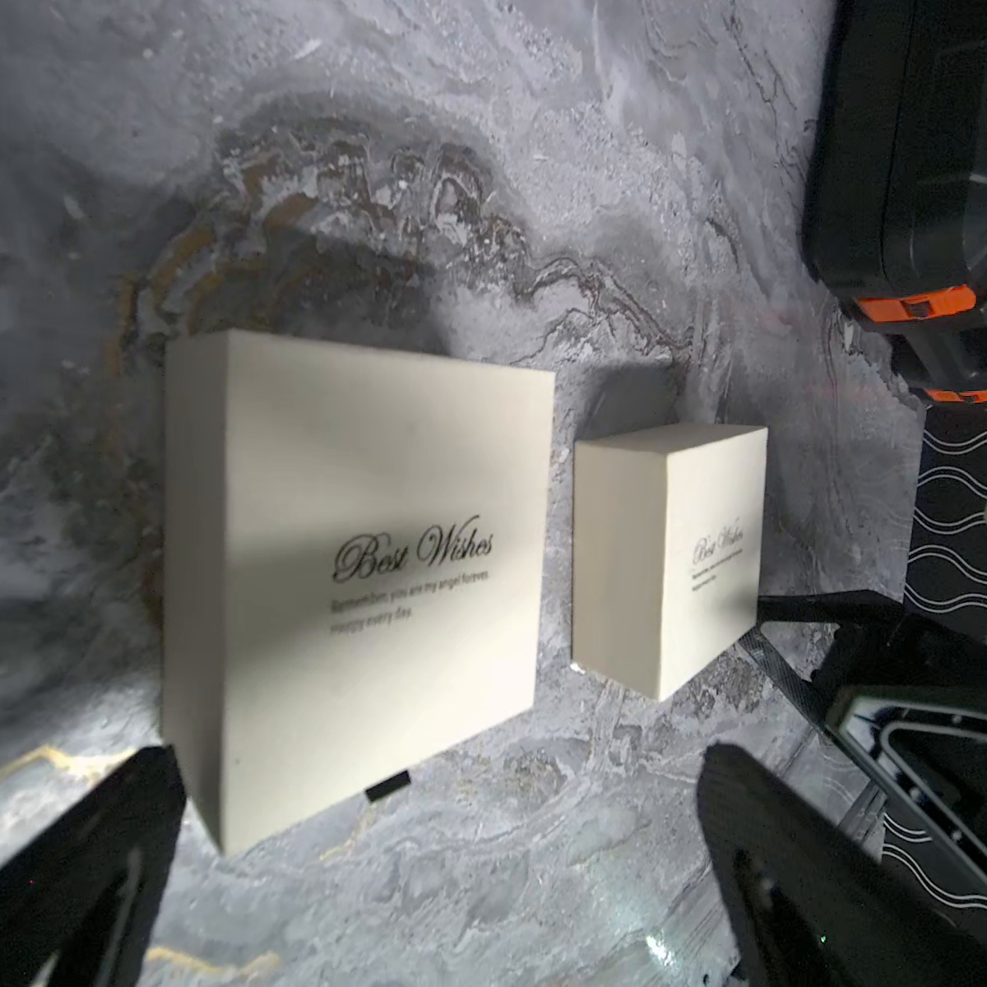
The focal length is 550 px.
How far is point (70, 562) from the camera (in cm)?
10.2
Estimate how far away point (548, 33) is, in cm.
16.7
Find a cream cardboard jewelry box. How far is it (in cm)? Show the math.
Position in the image: (359, 467)
Edges: (355, 793), (360, 347)
Span in pixels = sqrt((360 - 355)^2 + (793 - 347)^2) = 446 px
Real span ≈ 7.9 cm
Depth = focal length * real span / span in pixels = 550 * 7.9 / 446 = 9.7 cm
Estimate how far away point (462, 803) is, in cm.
17.9
